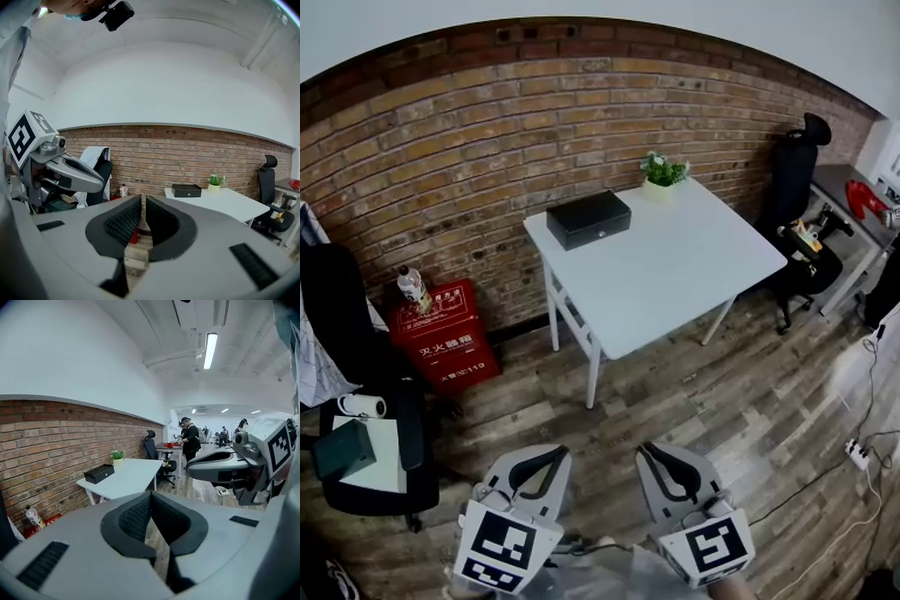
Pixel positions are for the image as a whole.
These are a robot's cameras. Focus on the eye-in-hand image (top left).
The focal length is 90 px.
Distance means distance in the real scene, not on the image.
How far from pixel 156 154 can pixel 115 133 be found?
0.60 meters

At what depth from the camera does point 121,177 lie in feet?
3.41

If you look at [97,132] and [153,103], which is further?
[97,132]

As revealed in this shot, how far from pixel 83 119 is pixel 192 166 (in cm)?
154.1

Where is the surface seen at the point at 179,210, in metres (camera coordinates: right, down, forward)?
(0.026, 0.051, 0.065)

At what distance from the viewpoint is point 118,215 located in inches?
2.45

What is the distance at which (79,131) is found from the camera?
1.17 metres

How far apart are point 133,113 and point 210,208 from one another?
3.636 feet

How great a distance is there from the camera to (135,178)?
3.346ft

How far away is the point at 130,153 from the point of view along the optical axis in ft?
3.44

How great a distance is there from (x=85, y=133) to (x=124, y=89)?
0.88m

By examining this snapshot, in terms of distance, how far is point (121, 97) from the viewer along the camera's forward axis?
0.94m

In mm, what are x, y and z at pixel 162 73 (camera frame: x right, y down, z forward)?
(163, -961, 894)

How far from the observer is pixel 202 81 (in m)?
0.85

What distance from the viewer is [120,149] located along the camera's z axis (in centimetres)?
106.7

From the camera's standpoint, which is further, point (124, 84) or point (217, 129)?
point (124, 84)

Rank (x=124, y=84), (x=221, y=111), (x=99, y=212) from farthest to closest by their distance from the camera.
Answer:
(x=124, y=84), (x=221, y=111), (x=99, y=212)
